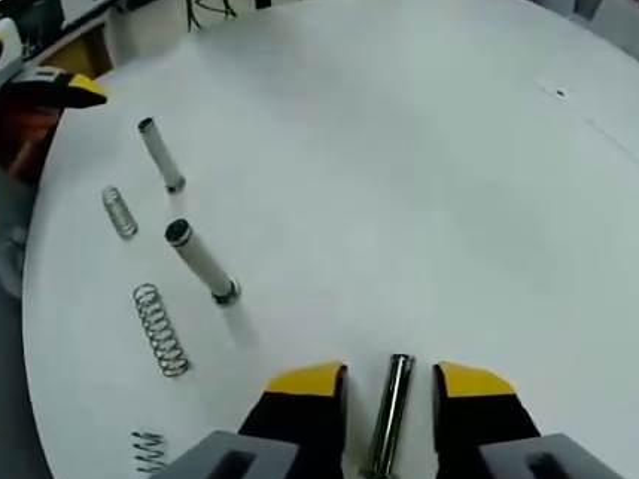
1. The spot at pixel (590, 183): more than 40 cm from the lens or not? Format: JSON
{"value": false}
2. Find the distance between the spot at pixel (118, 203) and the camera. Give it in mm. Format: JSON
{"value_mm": 209}
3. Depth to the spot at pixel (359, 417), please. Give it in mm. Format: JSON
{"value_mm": 123}
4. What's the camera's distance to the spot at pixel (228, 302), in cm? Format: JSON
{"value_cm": 16.1}
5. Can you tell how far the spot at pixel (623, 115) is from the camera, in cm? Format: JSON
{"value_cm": 24.7}
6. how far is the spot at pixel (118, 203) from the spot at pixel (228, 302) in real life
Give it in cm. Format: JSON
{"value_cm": 13.3}
